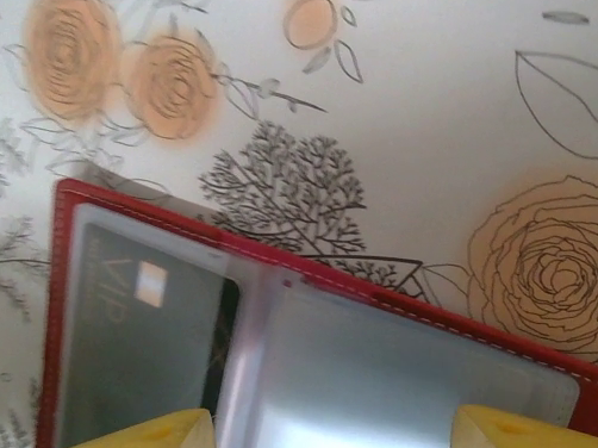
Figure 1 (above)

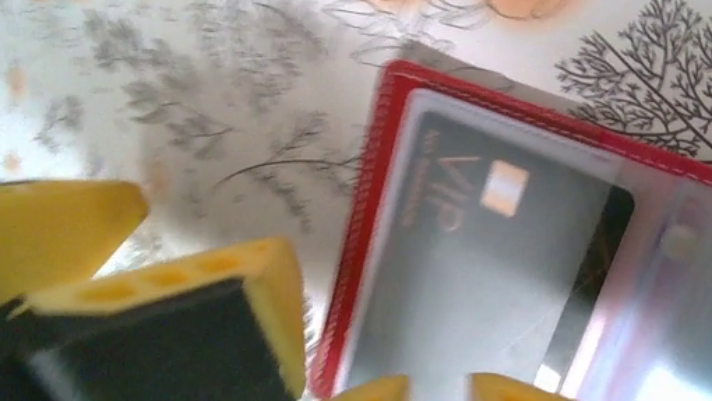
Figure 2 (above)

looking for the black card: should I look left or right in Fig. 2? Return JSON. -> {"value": "right"}
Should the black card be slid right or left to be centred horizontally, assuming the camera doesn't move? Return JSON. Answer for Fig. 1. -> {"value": "right"}
